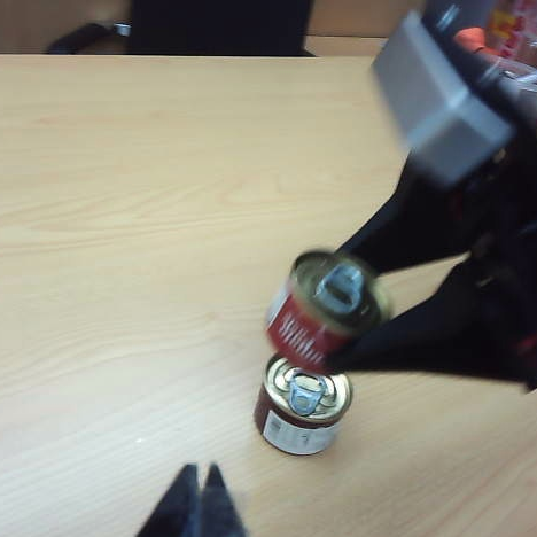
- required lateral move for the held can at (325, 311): right
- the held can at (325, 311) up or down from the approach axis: down
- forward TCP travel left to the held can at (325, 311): 155mm
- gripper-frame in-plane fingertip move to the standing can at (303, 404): 38mm to the right, 133mm down
